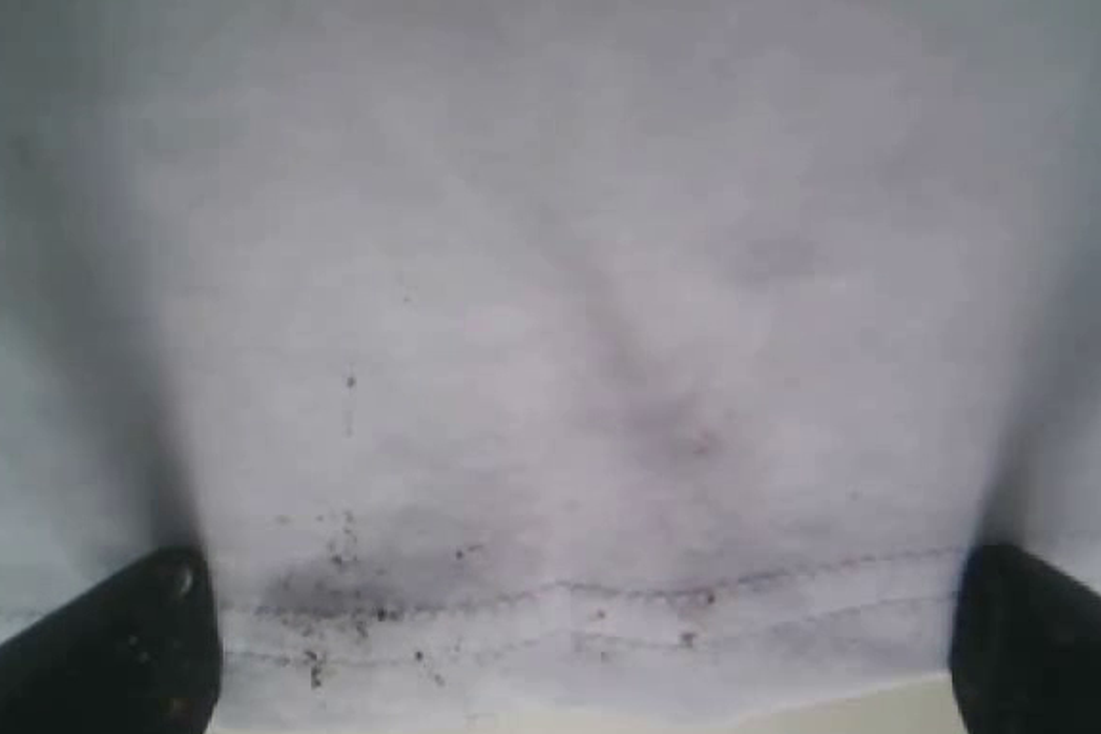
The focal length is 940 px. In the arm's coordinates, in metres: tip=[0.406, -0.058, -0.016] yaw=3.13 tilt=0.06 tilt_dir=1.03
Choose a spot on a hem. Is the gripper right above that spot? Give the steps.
Hem: pixel (605, 612)
Going straight down, the gripper lands at: (595, 611)
Error right in the picture ≈ 0.002 m
Error up in the picture ≈ 0.000 m
Picture right, in the arm's axes = (cos(yaw), sin(yaw)) = (cos(3.13), sin(3.13)) = (-1.000, 0.012)
Picture up, in the arm's axes = (-sin(yaw), cos(yaw)) = (-0.012, -1.000)
Move = error right * picture right + error up * picture up = 0.002 * (-1.000, 0.012) + 0.000 * (-0.012, -1.000) = (-0.002, 0.000) m
Goal = tip + move = (0.406, -0.058) + (-0.002, 0.000) = (0.404, -0.058) m
Distance to move = sqrt((-0.002)^2 + 0.000^2) = 0.002 m
Lined up (within 0.02 m)? 0.002 < 0.02, so yes
